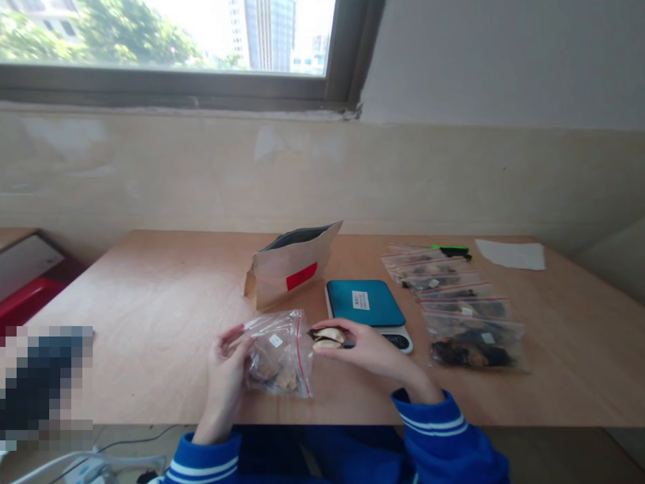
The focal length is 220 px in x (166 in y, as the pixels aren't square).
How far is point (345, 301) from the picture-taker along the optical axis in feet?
1.431

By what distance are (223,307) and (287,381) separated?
203 millimetres

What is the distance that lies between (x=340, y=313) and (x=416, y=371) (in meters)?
0.163

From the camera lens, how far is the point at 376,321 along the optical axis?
40.5cm

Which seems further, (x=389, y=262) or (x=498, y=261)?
(x=498, y=261)

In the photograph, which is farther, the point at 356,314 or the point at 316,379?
the point at 356,314

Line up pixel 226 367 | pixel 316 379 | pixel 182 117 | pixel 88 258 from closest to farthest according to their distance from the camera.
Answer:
pixel 226 367 → pixel 316 379 → pixel 182 117 → pixel 88 258

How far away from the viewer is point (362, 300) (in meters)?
0.442

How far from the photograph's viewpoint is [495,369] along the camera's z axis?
379mm

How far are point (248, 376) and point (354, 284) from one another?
28.2 cm

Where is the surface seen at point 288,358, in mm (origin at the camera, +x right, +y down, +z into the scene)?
(-52, 233, 326)

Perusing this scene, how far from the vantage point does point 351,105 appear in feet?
1.410

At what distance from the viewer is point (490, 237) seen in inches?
28.35

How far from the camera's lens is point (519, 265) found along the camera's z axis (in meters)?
0.641

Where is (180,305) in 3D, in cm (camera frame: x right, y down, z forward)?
(-28.2, 16.9, 40.6)

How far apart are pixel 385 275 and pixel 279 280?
29.6cm

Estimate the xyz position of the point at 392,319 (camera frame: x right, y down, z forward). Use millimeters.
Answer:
(122, 184, 412)

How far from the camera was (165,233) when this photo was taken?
0.598 metres

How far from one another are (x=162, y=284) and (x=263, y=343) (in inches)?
11.47

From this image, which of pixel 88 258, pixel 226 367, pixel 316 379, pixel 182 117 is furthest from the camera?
pixel 88 258

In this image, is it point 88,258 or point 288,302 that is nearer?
point 288,302

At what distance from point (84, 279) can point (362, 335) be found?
1.924ft

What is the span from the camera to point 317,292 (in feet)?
1.577
